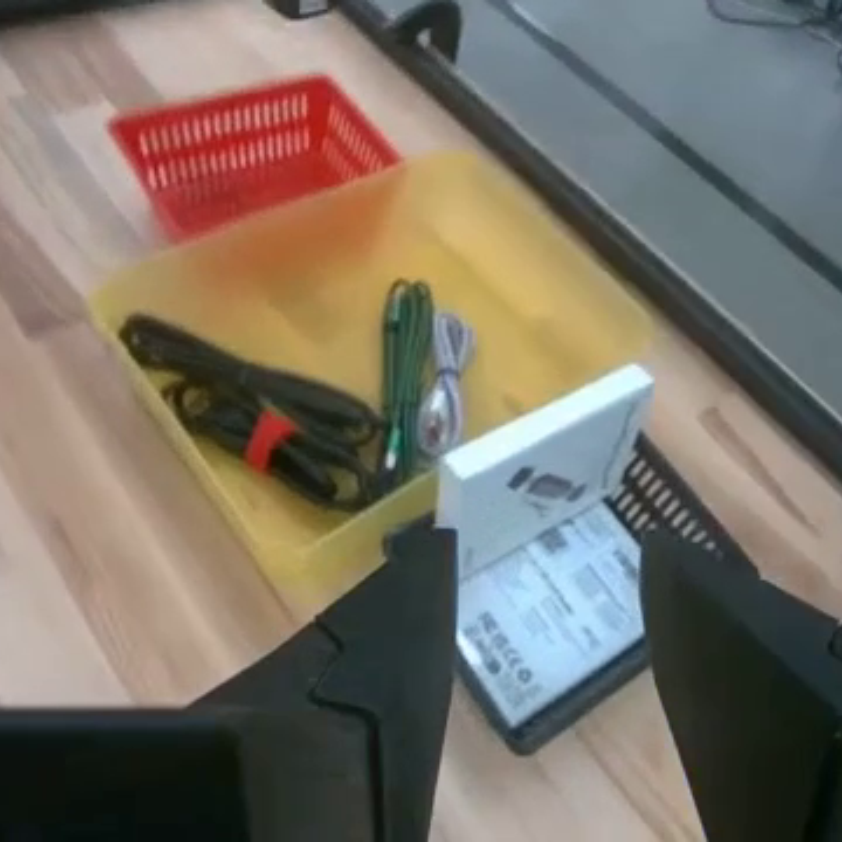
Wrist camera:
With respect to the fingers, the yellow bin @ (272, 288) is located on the left.
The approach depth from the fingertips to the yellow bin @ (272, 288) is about 37.9 centimetres.
